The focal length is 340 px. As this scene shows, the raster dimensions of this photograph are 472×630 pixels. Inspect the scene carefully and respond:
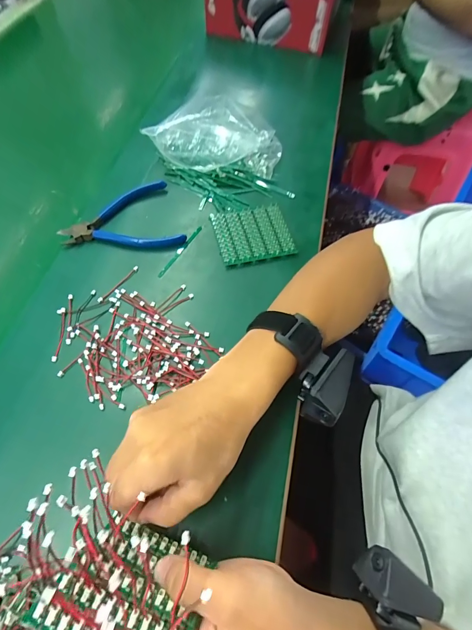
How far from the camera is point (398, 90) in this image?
946mm

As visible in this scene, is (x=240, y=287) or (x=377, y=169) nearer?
(x=240, y=287)

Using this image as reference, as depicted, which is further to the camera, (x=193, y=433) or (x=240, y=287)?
(x=240, y=287)

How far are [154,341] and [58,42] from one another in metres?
1.03

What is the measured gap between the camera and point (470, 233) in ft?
0.89

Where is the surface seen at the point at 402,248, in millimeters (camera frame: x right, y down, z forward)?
(154, -62, 316)

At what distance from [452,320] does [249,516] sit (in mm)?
260

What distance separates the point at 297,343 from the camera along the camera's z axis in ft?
0.89

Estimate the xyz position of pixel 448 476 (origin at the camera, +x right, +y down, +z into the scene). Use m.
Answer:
(0.210, 0.160, 0.337)

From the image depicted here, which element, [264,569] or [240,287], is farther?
[240,287]

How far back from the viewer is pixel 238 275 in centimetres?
39.3

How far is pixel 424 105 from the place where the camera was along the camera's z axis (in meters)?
0.94

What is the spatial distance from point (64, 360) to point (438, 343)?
0.39 m

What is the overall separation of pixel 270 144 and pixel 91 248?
28.9cm

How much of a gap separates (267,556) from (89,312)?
10.89 inches

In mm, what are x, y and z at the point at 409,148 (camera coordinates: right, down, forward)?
(546, -525, 1074)

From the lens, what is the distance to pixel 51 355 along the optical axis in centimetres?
33.3

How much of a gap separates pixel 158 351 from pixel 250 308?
10.5 cm

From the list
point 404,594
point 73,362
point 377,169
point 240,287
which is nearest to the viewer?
point 404,594

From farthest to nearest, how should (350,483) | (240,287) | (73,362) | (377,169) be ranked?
(377,169), (350,483), (240,287), (73,362)

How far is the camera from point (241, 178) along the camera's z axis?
1.544 ft

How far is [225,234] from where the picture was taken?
0.42 metres

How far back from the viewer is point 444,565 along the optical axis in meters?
0.34
